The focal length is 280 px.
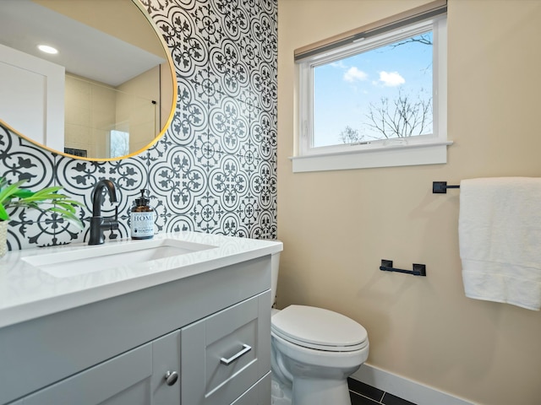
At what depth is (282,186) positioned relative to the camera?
1.90m

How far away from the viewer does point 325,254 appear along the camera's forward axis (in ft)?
5.59

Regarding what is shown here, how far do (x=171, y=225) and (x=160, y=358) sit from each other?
2.31 ft

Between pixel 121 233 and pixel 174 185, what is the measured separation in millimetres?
306

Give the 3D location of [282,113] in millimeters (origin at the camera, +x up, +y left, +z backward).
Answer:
(605, -83, -1891)

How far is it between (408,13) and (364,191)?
93 cm

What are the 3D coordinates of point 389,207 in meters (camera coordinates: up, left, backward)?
(-0.02, -0.63, -1.47)

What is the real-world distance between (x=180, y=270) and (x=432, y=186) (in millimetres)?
1247

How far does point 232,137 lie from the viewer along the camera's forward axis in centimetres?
156

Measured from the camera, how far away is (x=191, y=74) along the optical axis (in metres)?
1.33

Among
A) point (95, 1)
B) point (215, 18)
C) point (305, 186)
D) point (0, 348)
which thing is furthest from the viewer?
point (305, 186)

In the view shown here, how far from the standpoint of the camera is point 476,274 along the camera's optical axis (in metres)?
1.17

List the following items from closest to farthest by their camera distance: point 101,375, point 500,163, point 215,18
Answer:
point 101,375 → point 500,163 → point 215,18

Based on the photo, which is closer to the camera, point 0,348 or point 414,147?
point 0,348

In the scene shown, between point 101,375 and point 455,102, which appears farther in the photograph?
point 455,102

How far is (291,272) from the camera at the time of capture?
6.12 feet

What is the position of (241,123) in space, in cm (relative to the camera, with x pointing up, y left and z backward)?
(46, 17, -162)

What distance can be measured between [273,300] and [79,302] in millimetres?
1385

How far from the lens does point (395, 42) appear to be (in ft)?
5.06

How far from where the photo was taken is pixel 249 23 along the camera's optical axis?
1667 millimetres

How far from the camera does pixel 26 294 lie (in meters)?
0.46

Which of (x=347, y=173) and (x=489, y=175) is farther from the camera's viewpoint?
(x=347, y=173)

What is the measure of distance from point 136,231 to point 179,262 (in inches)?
17.5
